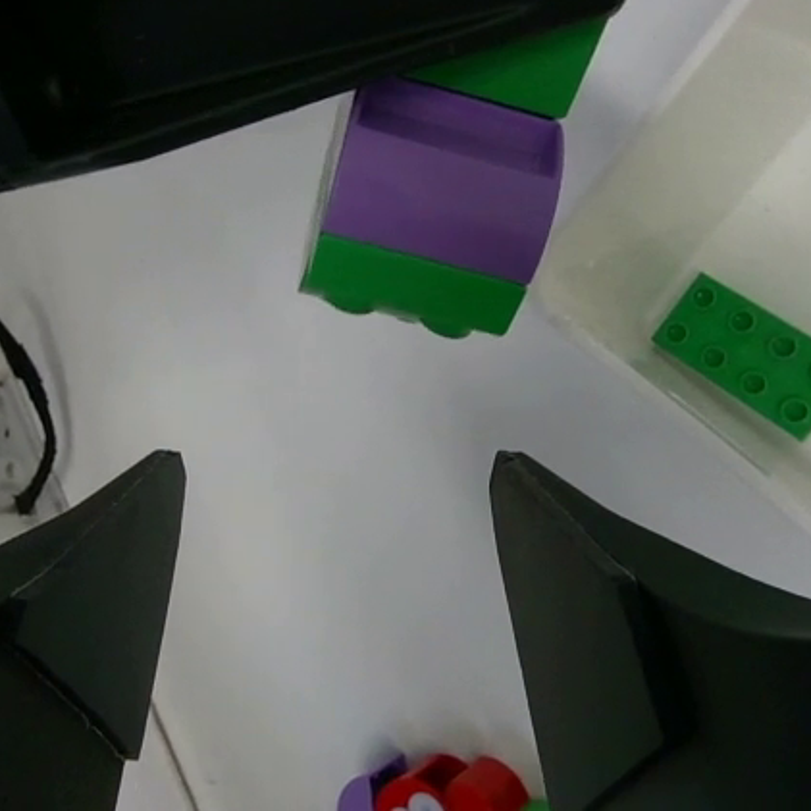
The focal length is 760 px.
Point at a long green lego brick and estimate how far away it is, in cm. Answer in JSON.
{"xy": [761, 359], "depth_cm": 26.9}
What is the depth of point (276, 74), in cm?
9.8
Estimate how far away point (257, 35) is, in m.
0.097
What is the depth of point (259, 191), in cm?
42.9
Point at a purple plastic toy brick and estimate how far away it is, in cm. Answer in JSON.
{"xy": [447, 176], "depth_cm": 10.6}
